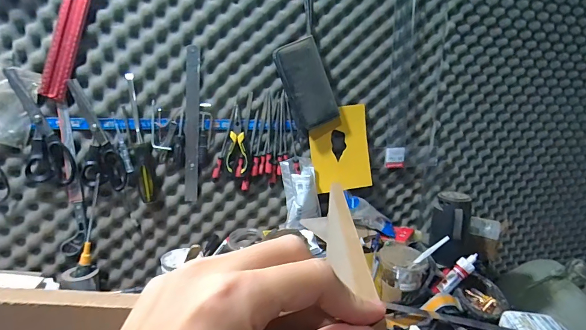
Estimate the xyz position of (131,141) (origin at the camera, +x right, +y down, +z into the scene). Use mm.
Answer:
(-329, -48, 687)

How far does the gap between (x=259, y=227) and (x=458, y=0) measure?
2.392 feet

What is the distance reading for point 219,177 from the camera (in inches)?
29.72

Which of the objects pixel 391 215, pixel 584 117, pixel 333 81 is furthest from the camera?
pixel 584 117

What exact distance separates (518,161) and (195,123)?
921 mm

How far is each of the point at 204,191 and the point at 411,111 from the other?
53.5 cm

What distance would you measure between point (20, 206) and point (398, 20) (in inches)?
35.25

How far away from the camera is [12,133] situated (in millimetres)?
625

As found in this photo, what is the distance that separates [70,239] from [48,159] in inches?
6.72

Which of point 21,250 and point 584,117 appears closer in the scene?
point 21,250

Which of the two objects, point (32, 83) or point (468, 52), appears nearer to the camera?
point (32, 83)

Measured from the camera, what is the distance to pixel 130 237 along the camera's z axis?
28.96 inches

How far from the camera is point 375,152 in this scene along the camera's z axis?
84.5 centimetres

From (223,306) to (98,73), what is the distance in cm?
68.5

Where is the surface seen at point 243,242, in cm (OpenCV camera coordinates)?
(-11.5, 18.0, 77.9)

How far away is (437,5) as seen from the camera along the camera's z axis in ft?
2.640

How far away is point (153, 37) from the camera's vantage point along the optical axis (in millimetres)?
670

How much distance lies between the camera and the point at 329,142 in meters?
0.793

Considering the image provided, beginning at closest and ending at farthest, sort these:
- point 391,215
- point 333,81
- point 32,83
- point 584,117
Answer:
point 32,83 < point 333,81 < point 391,215 < point 584,117

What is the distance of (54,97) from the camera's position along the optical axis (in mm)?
633

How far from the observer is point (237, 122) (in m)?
0.735

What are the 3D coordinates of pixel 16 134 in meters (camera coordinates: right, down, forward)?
(-0.515, -0.057, 0.627)

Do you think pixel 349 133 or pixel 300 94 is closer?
pixel 300 94
